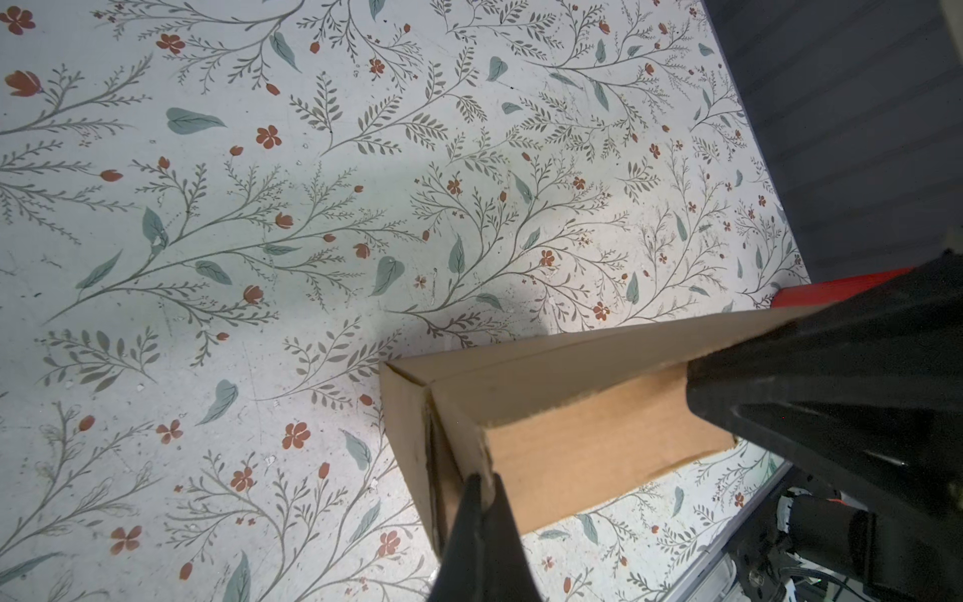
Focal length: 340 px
**Question:** Side of the cardboard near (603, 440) with respect to the end effector: left or right?
**Answer:** right

**Question:** How far does the arm still need to advance before the fingertips are even with the cardboard, in mm?
**Answer:** 33

